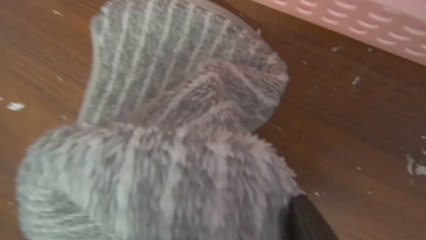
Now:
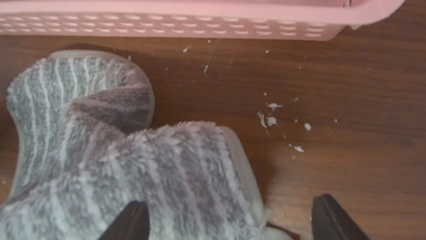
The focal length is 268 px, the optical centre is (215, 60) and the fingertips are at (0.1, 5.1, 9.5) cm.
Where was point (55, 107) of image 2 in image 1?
[149, 50]
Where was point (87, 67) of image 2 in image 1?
[209, 24]
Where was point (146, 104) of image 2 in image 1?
[278, 101]
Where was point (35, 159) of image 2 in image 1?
[109, 97]
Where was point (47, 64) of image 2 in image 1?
out of view
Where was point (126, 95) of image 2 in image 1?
[269, 83]
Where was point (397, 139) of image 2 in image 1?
out of view
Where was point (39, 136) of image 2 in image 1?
[120, 74]
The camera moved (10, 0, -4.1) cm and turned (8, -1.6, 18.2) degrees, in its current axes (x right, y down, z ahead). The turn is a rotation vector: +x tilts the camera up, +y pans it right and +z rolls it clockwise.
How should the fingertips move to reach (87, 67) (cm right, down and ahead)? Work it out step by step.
Same point in image 1: (209, 24)
Lens distortion: small
Corrected for the turn = (209, 24) rotated by (-8, 1.6, -18.2) degrees = (211, 63)
Shift in x = 211 - 87 = 124 px
Pixels from centre = 211 - 215 = -4 px
Depth = (focal length · move right - pixels from centre · move ahead) / shift = (268 · 10 - (-4) · (-4.1)) / 124 = (2680 - 16.4) / 124 = 2663.6 / 124 = 21.5 cm
Right of the camera = (x - centre x) · depth / focal length = (87 - 215) · 21.5 / 268 = -10.3 cm
Down from the camera = (y - centre y) · depth / focal length = (67 - 60) · 21.5 / 268 = 0.6 cm
From the fingertips = (right, down, depth) - fingertips = (-10.3, 0.6, 21.5) - (0.1, 5.1, 9.5) = (-10.4, -4.5, 12.0) cm
Would closing now pinch that exact spot? no
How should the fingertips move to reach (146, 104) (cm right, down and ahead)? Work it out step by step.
Same point in image 1: (278, 101)
Lens distortion: small
Corrected for the turn = (278, 101) rotated by (-8, 1.6, -18.2) degrees = (304, 116)
Shift in x = 304 - 146 = 158 px
Pixels from centre = 304 - 215 = 89 px
Depth = (focal length · move right - pixels from centre · move ahead) / shift = (268 · 10 - 89 · (-4.1)) / 158 = (2680 - (-364.9)) / 158 = 3044.9 / 158 = 19.3 cm
Right of the camera ≈ -4.9 cm
Down from the camera ≈ 3.0 cm
From the fingertips = (right, down, depth) - fingertips = (-4.9, 3.0, 19.3) - (0.1, 5.1, 9.5) = (-5.0, -2.1, 9.8) cm
Would closing now pinch that exact spot? no
